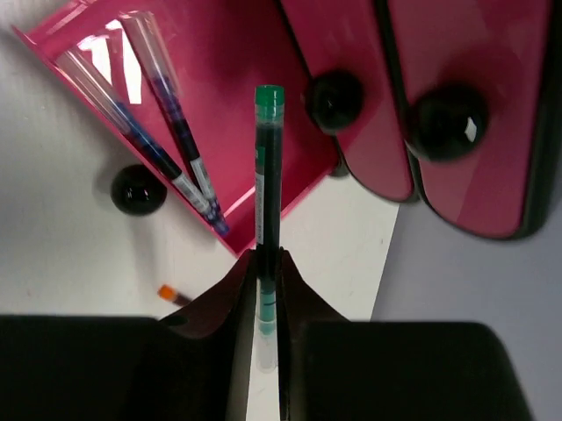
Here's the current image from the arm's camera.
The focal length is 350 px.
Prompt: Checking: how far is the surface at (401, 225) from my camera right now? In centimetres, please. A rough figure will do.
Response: The camera is 48 centimetres from the surface at (401, 225).

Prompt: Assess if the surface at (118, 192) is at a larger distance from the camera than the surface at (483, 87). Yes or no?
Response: Yes

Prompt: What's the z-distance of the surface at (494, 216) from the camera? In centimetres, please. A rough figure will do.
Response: It's about 17 centimetres away.

